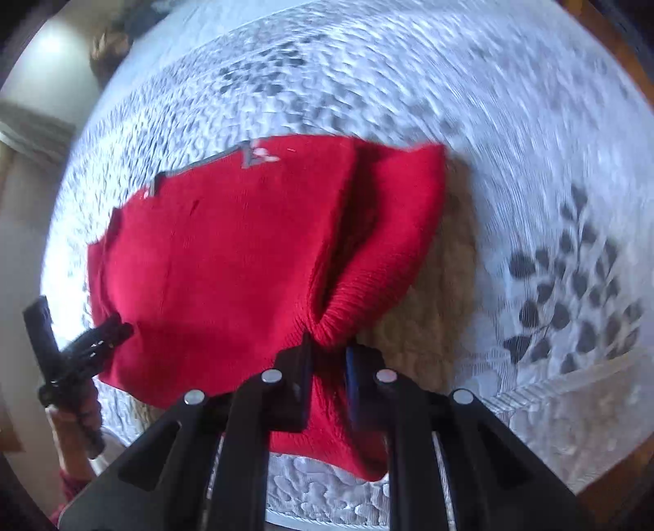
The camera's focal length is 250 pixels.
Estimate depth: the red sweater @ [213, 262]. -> Its depth is about 207 millimetres.
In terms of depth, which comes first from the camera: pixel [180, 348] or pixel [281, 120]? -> Should be pixel [180, 348].
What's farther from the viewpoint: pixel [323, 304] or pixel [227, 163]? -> Pixel [227, 163] lies farther out.
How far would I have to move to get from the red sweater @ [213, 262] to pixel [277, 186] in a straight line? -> 89 millimetres or so.
